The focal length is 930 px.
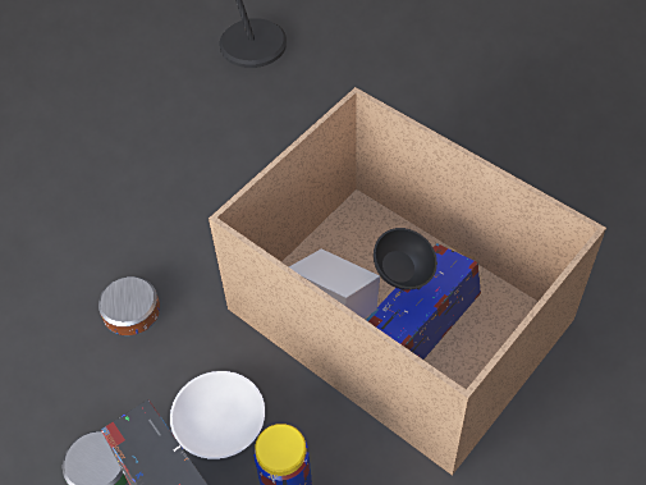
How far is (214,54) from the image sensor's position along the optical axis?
1.690 meters

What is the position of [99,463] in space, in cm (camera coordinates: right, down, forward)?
(-28.7, 28.4, 119.7)

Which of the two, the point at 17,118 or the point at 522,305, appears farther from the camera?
the point at 17,118

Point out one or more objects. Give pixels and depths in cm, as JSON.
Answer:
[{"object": "jar", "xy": [283, 466], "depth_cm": 106.9}, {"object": "can", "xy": [92, 467], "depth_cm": 119.4}, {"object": "bowl", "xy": [218, 415], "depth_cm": 126.5}]

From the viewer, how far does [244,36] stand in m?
1.689

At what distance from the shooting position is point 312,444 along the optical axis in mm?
1241

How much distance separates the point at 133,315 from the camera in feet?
4.350

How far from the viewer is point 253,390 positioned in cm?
126.4

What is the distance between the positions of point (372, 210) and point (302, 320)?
1.041ft

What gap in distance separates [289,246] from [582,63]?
649mm

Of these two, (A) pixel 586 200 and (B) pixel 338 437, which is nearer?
(B) pixel 338 437

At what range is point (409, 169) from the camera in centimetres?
135.2

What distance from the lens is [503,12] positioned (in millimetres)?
1731

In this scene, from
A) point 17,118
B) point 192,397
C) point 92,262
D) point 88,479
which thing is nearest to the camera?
point 88,479

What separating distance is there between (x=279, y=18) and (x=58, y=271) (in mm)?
654

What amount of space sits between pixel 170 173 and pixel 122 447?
608mm

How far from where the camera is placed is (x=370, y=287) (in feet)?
4.067

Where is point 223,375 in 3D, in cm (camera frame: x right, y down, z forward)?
(-13.7, 18.3, 127.9)
